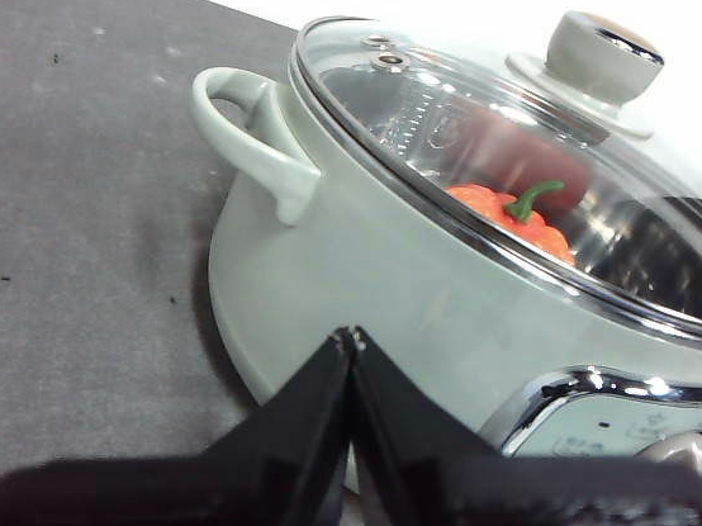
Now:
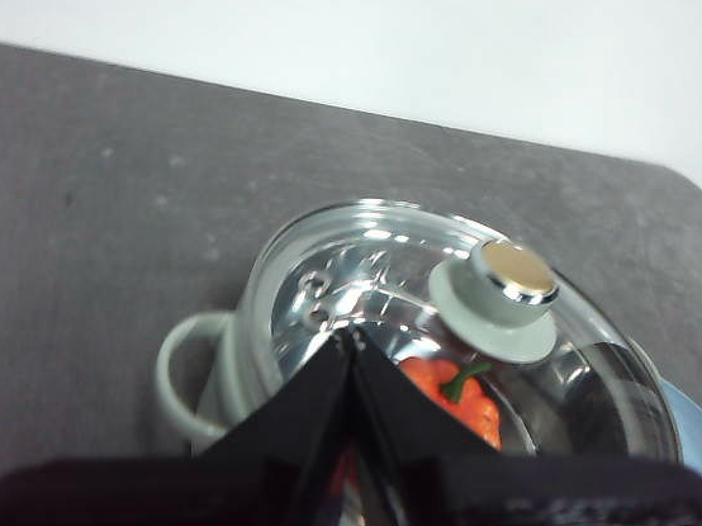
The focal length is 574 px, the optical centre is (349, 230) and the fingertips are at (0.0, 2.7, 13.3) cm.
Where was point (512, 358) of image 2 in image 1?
[613, 121]
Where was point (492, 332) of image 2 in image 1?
[589, 103]
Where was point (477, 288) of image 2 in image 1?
[583, 42]
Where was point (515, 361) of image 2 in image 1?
[616, 125]
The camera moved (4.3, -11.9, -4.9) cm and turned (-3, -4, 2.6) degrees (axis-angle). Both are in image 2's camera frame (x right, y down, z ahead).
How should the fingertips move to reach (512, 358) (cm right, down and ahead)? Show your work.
Same point in image 1: (613, 121)
Lens distortion: small
With the camera's turn undone = (613, 121) rotated by (3, 4, -2.6) degrees = (661, 72)
Shift in y = 72 − 358 = -286 px
Pixels from centre = 72 − 230 = -158 px
Depth = (focal length × move down − pixels from centre × move ahead) / shift = (574 × (-11.9) − (-158) × (-4.9)) / (-286) = (-6830.6 − 774.2) / (-286) = -7604.8 / (-286) = 26.6 cm
Right of the camera = (x − centre x) × depth / focal length = (512 − 349) × 26.6 / 574 = 7.6 cm
Down from the camera = (y − centre y) × depth / focal length = (358 − 230) × 26.6 / 574 = 5.9 cm
From the fingertips = (right, down, depth) − fingertips = (7.6, 5.9, 26.6) − (0.0, 2.7, 13.3) = (7.6, 3.2, 13.3) cm
If I closed now, would that point be between the fingertips? no
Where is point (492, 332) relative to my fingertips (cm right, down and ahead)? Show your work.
Same point in image 1: (589, 103)
Lens distortion: small
With the camera's turn undone = (589, 103) rotated by (3, 4, -2.6) degrees = (634, 54)
Shift in y = 54 − 332 = -278 px
Pixels from centre = 54 − 230 = -176 px
Depth = (focal length × move down − pixels from centre × move ahead) / shift = (574 × (-11.9) − (-176) × (-4.9)) / (-278) = (-6830.6 − 862.4) / (-278) = -7693 / (-278) = 27.7 cm
Right of the camera = (x − centre x) × depth / focal length = (492 − 349) × 27.7 / 574 = 6.9 cm
Down from the camera = (y − centre y) × depth / focal length = (332 − 230) × 27.7 / 574 = 4.9 cm
From the fingertips = (right, down, depth) − fingertips = (6.9, 4.9, 27.7) − (0.0, 2.7, 13.3) = (6.9, 2.2, 14.4) cm
If I closed now, would that point be between the fingertips? no
